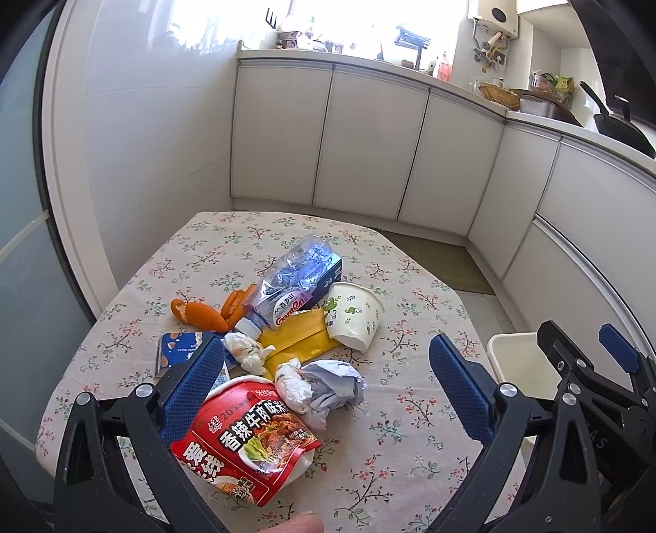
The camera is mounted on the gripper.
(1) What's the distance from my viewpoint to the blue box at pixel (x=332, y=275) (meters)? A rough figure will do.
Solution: I'd estimate 0.40 m.
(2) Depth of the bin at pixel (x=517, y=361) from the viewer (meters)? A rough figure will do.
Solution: Somewhere near 0.40 m.
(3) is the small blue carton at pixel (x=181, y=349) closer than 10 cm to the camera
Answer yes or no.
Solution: no
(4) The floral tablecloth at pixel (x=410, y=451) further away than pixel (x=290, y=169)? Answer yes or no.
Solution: no
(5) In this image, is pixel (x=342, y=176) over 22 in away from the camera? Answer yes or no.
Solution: yes
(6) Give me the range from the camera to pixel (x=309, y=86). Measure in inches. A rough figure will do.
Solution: Maybe 32 in.
